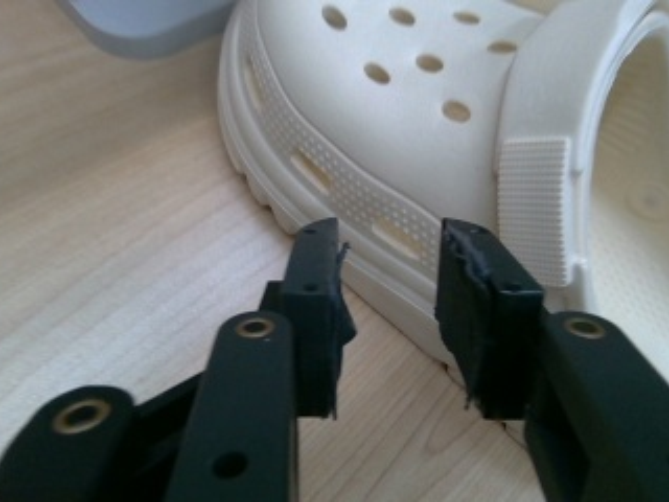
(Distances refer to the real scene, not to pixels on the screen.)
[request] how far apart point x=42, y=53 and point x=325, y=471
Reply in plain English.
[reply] ~19.5 centimetres
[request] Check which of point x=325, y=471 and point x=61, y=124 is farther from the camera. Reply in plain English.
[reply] Point x=61, y=124 is the farther one.
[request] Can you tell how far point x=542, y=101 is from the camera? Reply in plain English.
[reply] The depth is 11.0 centimetres.
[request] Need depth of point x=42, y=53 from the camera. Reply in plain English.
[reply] Depth: 18.5 centimetres.
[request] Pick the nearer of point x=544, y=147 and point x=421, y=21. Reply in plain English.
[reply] Point x=544, y=147, by the look of it.
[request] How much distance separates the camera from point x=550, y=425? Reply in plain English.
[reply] Point x=550, y=425 sits about 7.1 centimetres away.
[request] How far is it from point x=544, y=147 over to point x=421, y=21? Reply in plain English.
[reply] Close to 6.6 centimetres.
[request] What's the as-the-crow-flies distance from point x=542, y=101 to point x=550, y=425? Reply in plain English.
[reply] I'd say 7.7 centimetres.
